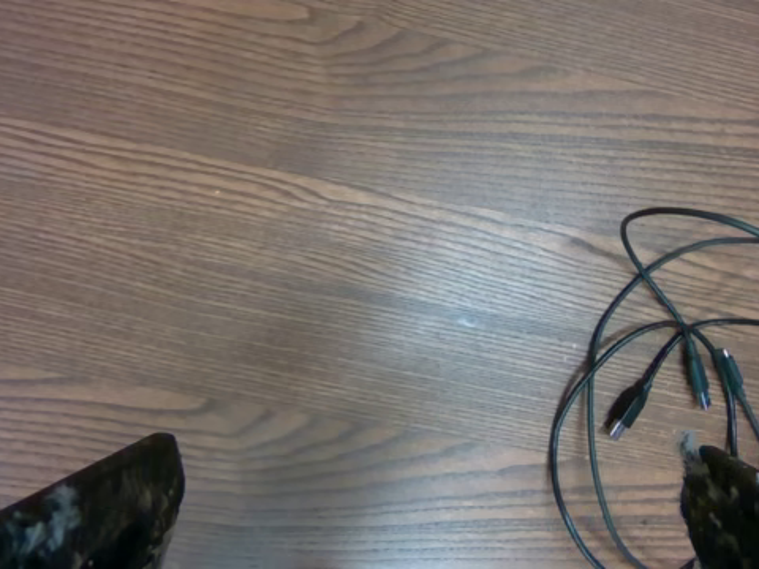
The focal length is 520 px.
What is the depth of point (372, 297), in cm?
35.9
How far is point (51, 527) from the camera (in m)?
0.063
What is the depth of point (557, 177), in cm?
38.0
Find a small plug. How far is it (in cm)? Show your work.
Position in the image: (631, 402)
Endpoints: (609, 434), (643, 383)
Size in pixels = √((643 - 609)² + (434 - 383)²) = 61 px
True size ≈ 4.5 cm
Distance from the camera = focal length × true size / size in pixels = 520 × 4.5 / 61 = 38.4 cm
